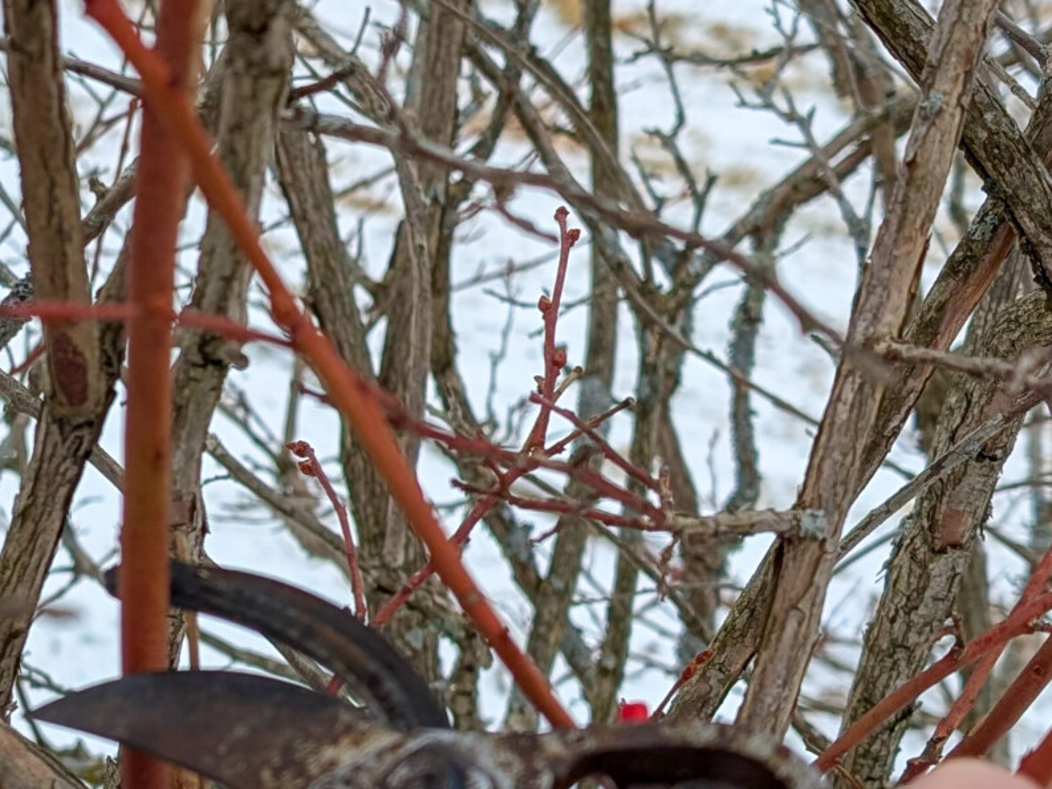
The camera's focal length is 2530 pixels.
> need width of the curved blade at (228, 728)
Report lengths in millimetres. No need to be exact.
17 millimetres.
